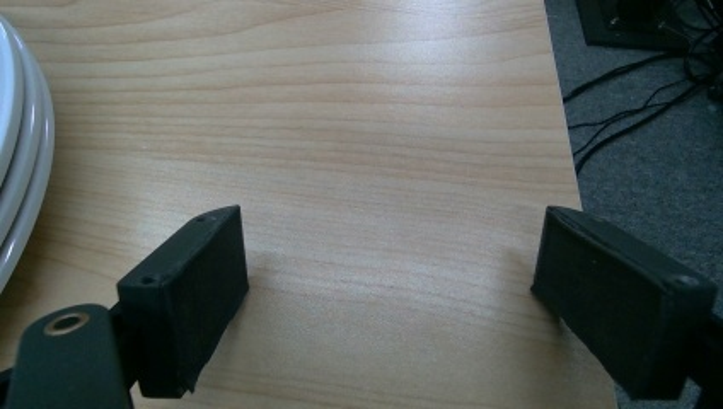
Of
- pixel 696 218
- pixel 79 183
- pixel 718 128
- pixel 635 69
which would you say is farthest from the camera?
pixel 635 69

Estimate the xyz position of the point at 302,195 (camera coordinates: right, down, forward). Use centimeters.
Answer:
(-1.8, -0.3, 11.6)

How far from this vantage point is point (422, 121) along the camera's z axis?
0.130m

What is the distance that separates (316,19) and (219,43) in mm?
41

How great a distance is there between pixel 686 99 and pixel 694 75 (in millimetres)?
104

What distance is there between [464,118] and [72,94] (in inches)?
5.71

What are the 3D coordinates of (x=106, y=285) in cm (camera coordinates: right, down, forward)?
(-7.1, 2.3, 10.3)

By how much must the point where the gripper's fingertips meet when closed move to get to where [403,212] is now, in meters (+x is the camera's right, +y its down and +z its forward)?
(0.004, -0.004, 0.001)

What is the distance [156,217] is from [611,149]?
106.5cm

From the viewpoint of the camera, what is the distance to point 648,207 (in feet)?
2.750

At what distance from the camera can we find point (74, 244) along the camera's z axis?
0.109 meters

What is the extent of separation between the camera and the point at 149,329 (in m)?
0.061

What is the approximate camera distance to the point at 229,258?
81 mm

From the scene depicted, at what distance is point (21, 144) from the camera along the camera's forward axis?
9.8 centimetres

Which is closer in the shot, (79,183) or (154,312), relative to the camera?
(154,312)

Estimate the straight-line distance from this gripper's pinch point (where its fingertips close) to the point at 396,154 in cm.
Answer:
2.6

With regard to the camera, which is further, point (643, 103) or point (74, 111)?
point (643, 103)

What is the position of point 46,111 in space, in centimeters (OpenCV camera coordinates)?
(-9.3, -2.7, 10.9)

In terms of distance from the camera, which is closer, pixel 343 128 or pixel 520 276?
pixel 520 276

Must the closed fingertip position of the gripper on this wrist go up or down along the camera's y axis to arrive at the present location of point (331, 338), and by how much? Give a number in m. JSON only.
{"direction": "down", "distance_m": 0.028}

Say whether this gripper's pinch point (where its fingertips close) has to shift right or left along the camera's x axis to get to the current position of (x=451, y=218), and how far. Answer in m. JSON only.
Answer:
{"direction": "right", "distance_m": 0.018}

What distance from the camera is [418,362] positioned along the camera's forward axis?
0.305 feet

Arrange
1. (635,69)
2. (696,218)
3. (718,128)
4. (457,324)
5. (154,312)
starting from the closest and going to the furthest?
1. (154,312)
2. (457,324)
3. (696,218)
4. (718,128)
5. (635,69)

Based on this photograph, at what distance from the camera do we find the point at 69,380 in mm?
48

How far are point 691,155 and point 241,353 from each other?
1174 mm

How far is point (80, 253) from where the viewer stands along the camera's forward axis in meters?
0.108

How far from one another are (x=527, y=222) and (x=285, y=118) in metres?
0.087
